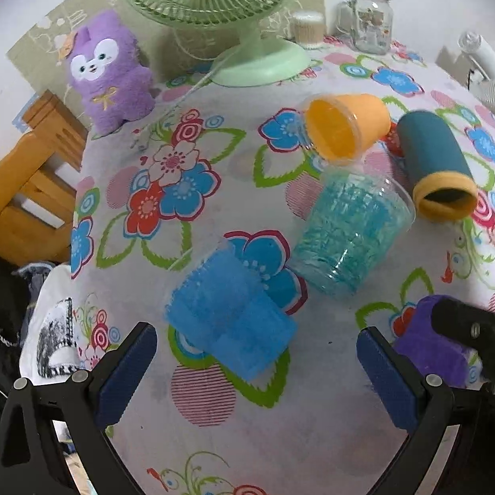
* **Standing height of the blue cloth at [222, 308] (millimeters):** 68
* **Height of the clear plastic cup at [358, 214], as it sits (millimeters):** 71
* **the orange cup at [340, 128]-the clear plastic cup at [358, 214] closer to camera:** clear plastic cup
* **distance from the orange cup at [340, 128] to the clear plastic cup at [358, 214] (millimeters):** 123
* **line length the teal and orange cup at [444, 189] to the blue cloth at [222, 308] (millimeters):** 225
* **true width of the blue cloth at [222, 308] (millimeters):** 71
